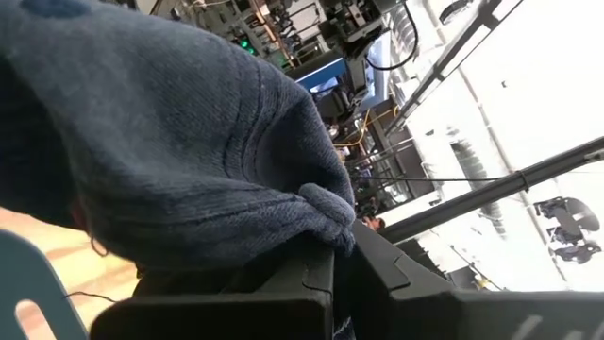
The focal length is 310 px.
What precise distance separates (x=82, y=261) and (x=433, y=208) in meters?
0.668

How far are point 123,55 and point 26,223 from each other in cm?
37.8

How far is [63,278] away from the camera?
360mm

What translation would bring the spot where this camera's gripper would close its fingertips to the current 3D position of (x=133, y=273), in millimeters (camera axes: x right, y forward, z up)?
(-268, 348, -132)

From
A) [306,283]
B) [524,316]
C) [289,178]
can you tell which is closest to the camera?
[524,316]

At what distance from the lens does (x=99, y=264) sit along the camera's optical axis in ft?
1.347

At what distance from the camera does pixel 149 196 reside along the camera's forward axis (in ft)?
0.257

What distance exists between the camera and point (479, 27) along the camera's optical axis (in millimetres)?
2139

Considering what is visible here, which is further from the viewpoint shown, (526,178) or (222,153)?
(526,178)

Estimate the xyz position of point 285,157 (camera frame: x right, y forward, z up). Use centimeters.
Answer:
(-0.7, 10.8, 0.6)

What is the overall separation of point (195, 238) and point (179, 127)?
36 millimetres

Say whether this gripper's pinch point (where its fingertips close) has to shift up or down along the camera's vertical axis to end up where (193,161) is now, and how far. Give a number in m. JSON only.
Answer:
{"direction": "up", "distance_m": 0.023}

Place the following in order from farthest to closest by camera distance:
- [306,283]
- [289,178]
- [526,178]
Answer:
[526,178], [289,178], [306,283]

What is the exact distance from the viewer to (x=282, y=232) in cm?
8.4

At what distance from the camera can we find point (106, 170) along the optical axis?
0.079 m

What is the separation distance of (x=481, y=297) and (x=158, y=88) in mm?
94

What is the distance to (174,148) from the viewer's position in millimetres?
95

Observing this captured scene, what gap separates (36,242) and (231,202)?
0.396m

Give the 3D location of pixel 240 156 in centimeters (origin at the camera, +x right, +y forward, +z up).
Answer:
(-2.2, 10.5, 0.6)

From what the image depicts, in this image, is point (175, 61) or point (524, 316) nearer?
point (524, 316)

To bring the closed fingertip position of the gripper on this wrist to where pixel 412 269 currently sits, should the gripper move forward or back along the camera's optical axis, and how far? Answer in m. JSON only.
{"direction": "back", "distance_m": 0.043}

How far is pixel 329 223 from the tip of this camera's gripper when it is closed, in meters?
0.022

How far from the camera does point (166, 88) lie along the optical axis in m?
0.091

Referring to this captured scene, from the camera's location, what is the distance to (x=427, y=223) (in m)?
0.700

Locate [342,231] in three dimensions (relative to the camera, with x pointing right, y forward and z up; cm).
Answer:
(1.1, 8.8, -1.7)

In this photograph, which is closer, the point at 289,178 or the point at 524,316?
the point at 524,316

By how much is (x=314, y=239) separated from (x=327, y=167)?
0.032 m
